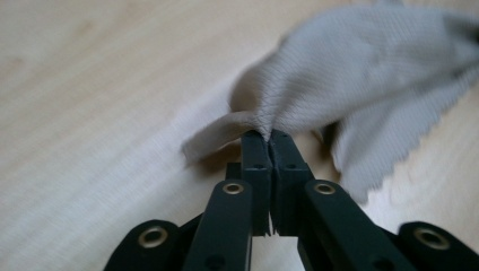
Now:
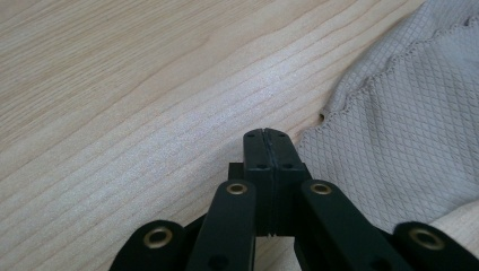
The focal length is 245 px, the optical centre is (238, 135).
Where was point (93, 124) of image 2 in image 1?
[69, 215]
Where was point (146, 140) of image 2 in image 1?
[123, 225]
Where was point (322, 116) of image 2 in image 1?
hidden
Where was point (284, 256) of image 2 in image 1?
out of view
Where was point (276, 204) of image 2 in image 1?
moved
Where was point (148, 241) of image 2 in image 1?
on the gripper
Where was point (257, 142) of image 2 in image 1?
on the gripper
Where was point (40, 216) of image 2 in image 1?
out of view
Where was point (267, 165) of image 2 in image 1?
on the gripper
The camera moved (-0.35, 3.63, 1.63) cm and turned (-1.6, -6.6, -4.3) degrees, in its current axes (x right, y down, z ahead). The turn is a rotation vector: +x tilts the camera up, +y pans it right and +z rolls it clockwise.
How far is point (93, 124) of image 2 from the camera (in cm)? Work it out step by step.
Same point in image 1: (69, 215)
Lens distortion: small
With the camera's turn undone = (69, 215) rotated by (1.6, 6.6, 4.3) degrees = (104, 191)
Parallax in y = 191 - 124 = 67 px
Pixels from centre = 191 - 135 = 56 px
Depth = (focal length * move down - pixels from centre * move ahead) / parallax = (245 * 3.63 - 56 * 1.63) / 67 = (889.35 - 91.28) / 67 = 798.07 / 67 = 11.9 cm
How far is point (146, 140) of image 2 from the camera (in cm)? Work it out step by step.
Same point in image 1: (123, 225)
Lens distortion: small
With the camera's turn undone = (123, 225) rotated by (1.6, 6.6, 4.3) degrees = (151, 206)
Parallax in y = 206 - 140 = 66 px
Pixels from centre = 206 - 135 = 71 px
Depth = (focal length * move down - pixels from centre * move ahead) / parallax = (245 * 3.63 - 71 * 1.63) / 66 = (889.35 - 115.73) / 66 = 773.62 / 66 = 11.7 cm
